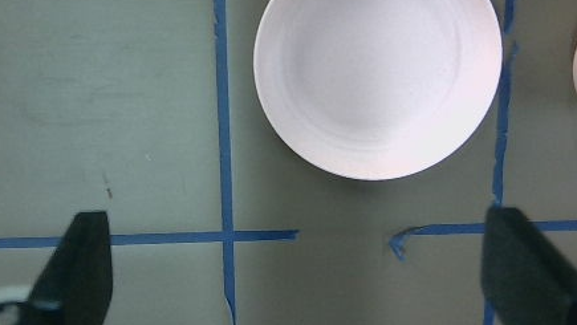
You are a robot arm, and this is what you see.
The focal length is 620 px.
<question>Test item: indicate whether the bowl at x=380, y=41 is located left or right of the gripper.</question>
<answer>Right.</answer>
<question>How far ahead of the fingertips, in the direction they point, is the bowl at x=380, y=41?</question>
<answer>0.356 m.</answer>
